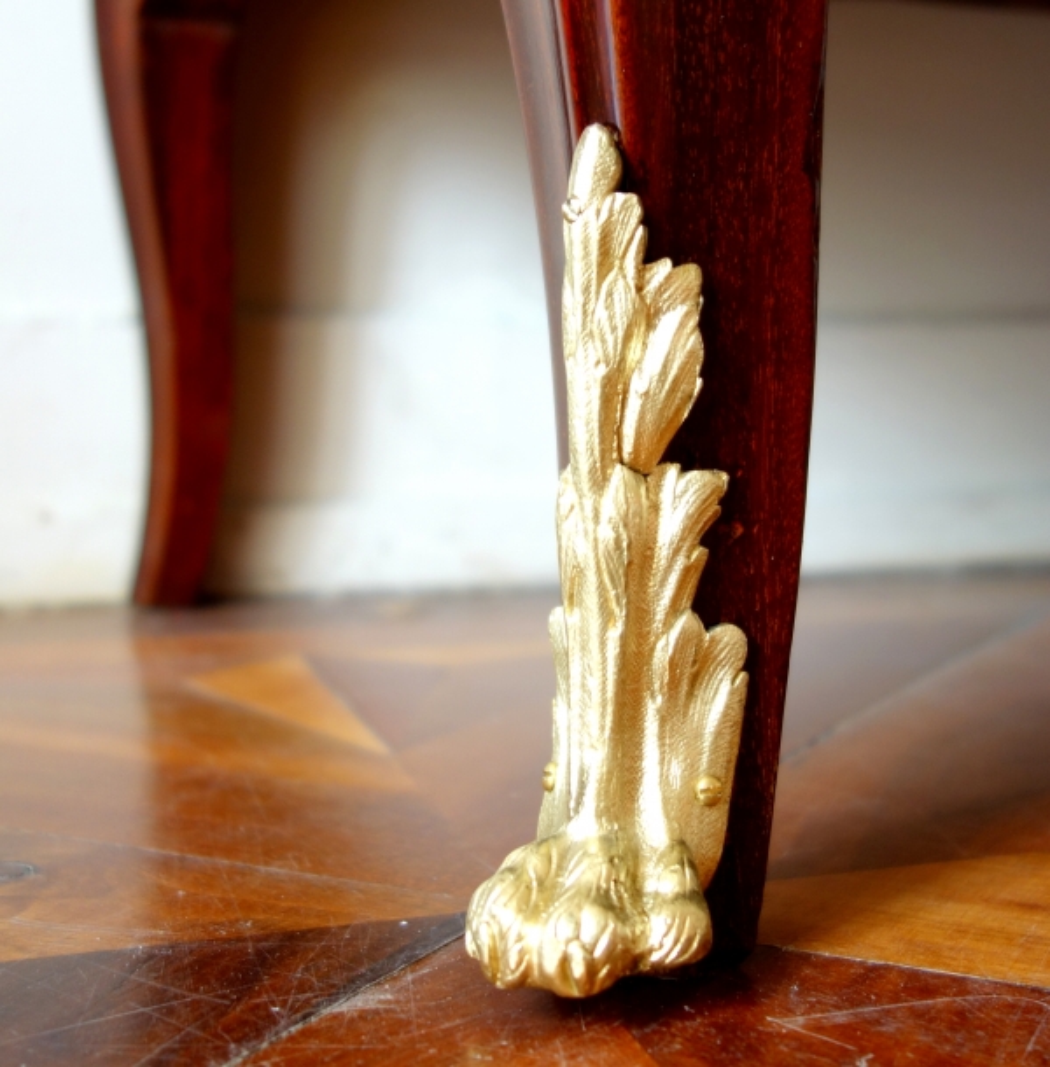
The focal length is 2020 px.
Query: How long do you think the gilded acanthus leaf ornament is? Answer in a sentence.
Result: I'd guess 13.5 cm.
